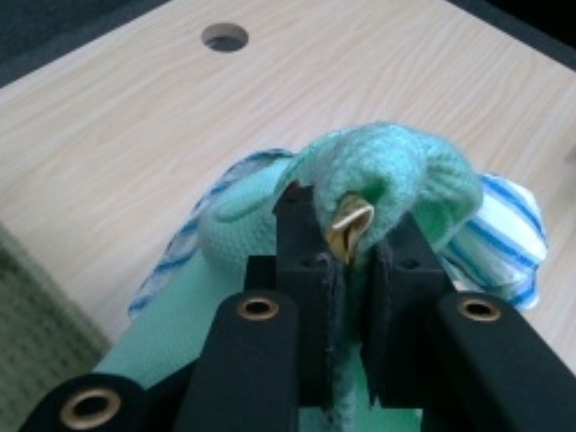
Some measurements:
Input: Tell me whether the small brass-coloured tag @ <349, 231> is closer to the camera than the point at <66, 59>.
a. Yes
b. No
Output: a
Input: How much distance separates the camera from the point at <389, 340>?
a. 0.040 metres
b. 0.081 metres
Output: b
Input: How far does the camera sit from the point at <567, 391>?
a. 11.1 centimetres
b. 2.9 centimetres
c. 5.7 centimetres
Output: c
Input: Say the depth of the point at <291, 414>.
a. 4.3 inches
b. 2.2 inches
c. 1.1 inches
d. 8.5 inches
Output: b
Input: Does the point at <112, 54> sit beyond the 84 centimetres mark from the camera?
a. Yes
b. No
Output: b
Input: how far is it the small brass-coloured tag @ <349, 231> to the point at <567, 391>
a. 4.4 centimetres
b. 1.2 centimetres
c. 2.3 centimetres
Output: a
